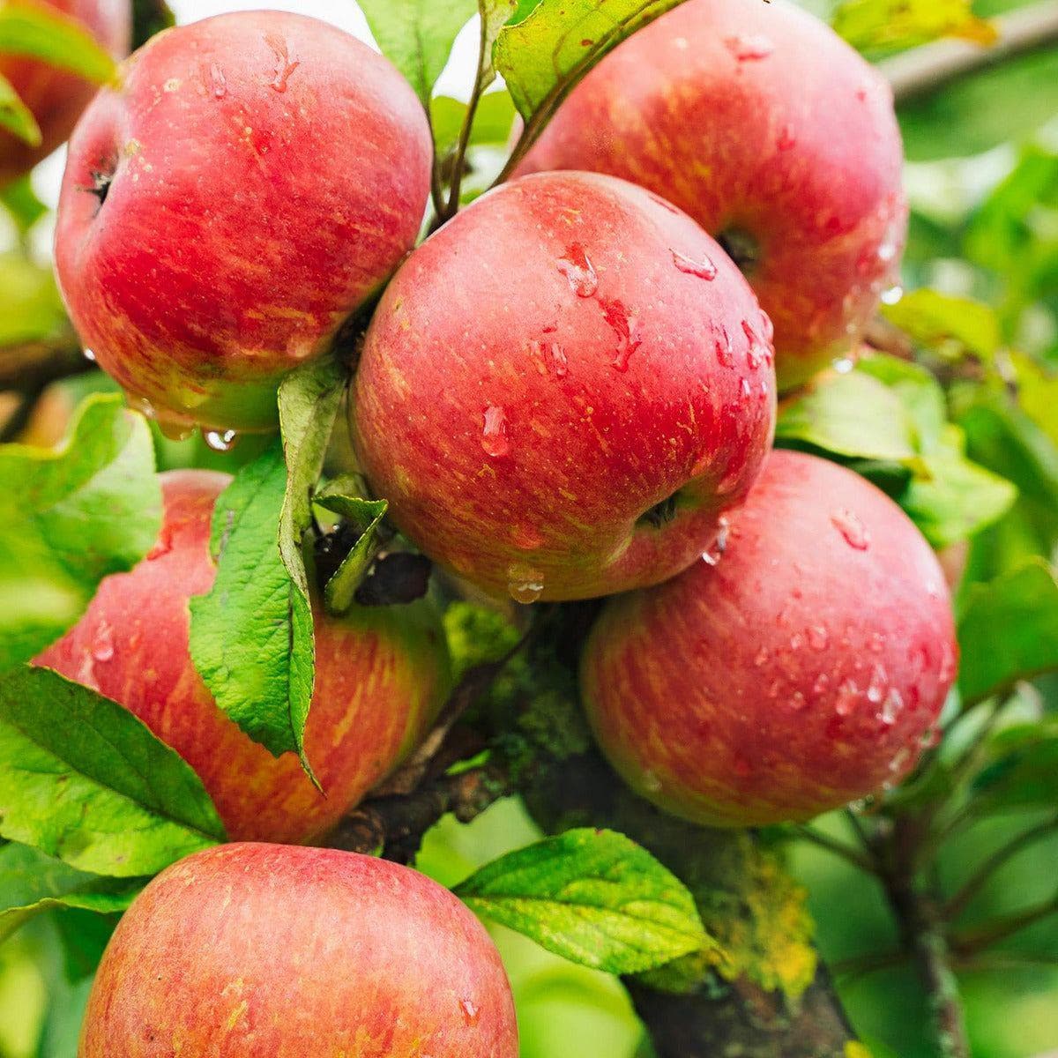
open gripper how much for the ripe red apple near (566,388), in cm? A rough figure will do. 8 cm
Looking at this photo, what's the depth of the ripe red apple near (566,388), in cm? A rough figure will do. 31 cm
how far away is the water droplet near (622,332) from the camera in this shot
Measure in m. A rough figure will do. 0.32 m
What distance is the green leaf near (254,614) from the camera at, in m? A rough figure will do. 0.33 m
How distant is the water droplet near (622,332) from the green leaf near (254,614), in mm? 86 mm
